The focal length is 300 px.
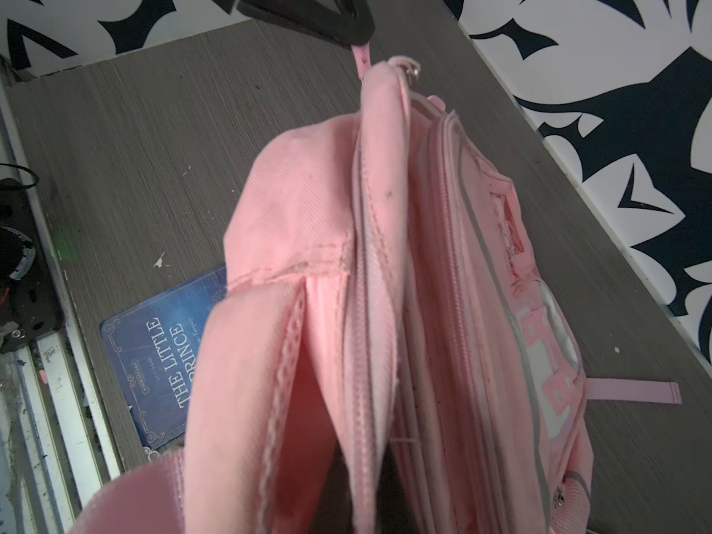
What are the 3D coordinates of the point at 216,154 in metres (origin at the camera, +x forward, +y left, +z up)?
(0.437, 0.198, 0.149)

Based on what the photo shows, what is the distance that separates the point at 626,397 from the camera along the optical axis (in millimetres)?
375

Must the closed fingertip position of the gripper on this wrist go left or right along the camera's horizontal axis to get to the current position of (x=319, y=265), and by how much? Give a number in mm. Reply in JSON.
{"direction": "left", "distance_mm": 20}

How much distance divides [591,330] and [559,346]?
0.332ft

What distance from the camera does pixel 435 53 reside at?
0.524 m

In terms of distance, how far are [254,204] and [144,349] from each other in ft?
1.081

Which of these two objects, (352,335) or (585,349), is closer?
(352,335)

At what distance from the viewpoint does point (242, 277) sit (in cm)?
9.7

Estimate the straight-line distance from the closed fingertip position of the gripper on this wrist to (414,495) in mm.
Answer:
19

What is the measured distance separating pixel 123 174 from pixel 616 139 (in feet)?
2.301

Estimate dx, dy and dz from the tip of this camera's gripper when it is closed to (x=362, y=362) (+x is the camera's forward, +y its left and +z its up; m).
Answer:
(-0.017, 0.008, 0.028)

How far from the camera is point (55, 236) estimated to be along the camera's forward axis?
1.269ft

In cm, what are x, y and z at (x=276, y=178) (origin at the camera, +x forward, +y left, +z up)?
(10.4, 2.7, 2.8)

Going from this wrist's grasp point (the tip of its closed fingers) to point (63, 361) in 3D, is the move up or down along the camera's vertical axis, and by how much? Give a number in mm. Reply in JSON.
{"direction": "down", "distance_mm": 47}

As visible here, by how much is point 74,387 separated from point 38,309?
0.093 metres

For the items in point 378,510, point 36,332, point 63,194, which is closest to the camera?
point 378,510

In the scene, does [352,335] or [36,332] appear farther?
[36,332]

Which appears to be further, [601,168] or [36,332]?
[601,168]

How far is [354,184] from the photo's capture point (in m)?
0.096

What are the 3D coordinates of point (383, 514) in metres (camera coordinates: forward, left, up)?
(0.065, -0.006, -0.050)

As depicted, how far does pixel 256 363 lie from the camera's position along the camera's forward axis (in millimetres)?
79

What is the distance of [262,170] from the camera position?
0.110m

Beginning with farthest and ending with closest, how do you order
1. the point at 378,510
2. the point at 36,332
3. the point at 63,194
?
the point at 63,194
the point at 36,332
the point at 378,510

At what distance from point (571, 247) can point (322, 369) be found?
0.487m

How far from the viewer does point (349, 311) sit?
8.0cm

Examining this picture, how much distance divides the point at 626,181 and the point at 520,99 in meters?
0.214

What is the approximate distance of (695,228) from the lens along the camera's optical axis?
38.6 cm
